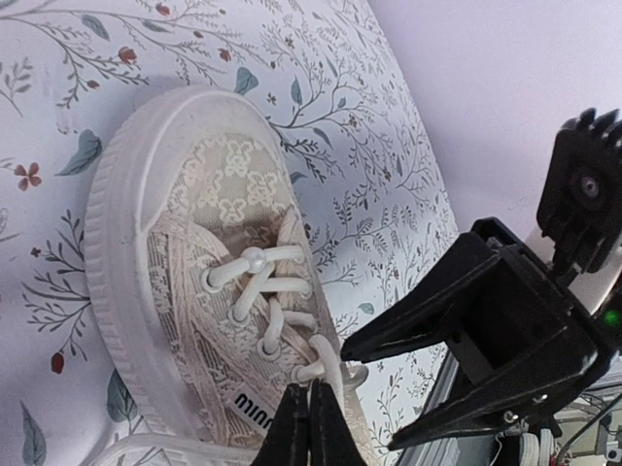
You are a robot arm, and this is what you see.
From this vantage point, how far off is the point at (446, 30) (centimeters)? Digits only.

53.1

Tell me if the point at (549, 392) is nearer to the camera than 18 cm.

yes

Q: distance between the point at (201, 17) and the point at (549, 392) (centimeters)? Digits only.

29.0

